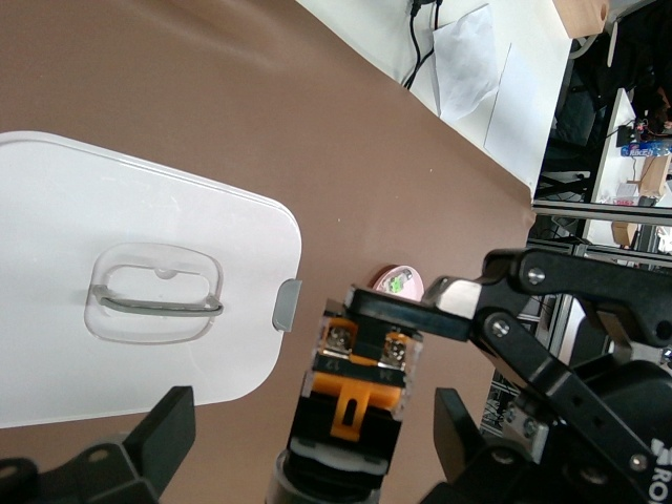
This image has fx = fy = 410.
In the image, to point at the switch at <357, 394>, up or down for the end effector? up
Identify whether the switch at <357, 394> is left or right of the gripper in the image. right
